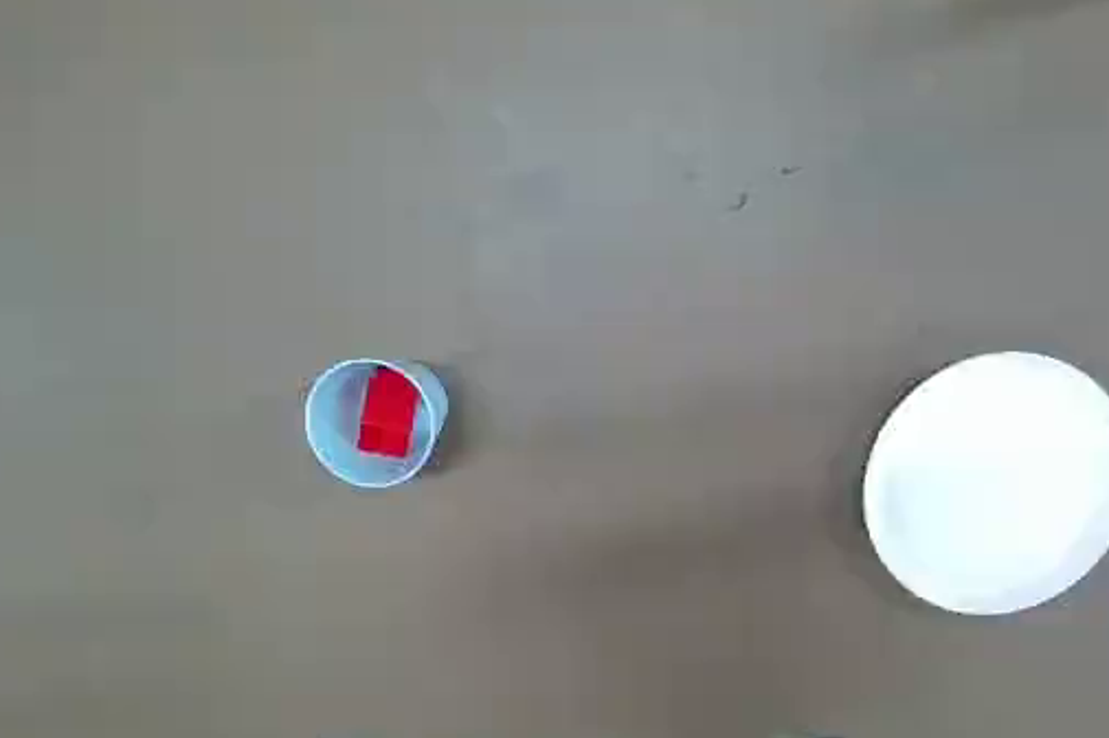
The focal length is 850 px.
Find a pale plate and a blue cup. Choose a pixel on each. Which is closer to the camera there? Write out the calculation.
Pale plate: at (1000, 484), depth ≈ 58.5 cm
Blue cup: at (334, 422), depth ≈ 52.4 cm
Compare the depths: 52.4 < 58.5
Answer: blue cup
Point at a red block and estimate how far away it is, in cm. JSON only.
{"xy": [387, 411], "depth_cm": 53.4}
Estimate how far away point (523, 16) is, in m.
0.518
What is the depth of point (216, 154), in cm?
53.8
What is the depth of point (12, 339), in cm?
56.7
